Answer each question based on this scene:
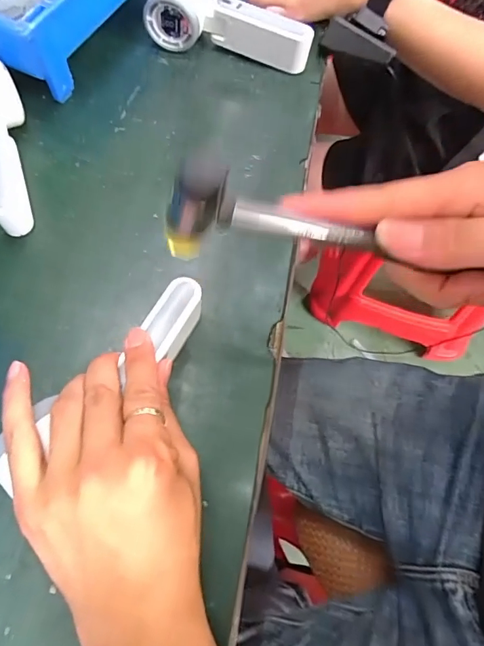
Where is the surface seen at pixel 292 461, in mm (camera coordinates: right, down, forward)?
(50, 143, 494)

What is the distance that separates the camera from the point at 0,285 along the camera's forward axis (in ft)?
1.068

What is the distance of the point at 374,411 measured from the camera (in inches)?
18.32

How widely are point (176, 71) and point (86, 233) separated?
20.6 centimetres

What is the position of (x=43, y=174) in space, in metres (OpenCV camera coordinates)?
(-0.183, -0.138, 0.371)

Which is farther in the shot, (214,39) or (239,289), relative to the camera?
(214,39)

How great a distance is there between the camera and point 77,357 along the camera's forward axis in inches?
12.26

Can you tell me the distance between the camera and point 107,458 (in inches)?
8.00

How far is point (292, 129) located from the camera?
39.3 centimetres

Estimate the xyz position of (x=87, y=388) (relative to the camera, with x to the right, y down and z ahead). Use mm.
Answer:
(-86, 35, 239)

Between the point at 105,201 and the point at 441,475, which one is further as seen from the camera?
the point at 441,475

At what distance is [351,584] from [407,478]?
0.507 feet

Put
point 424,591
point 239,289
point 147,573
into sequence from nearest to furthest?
point 147,573 → point 239,289 → point 424,591

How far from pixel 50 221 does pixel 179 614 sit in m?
0.294

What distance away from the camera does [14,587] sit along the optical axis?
265 millimetres

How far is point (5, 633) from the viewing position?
0.257 metres

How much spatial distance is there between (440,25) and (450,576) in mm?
481

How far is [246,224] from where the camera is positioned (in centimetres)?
21.3

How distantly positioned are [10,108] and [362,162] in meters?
0.467

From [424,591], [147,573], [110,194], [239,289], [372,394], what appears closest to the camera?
[147,573]

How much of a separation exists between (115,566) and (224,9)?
1.491 ft

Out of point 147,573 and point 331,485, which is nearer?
point 147,573

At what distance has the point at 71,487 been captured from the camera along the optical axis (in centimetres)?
19.9
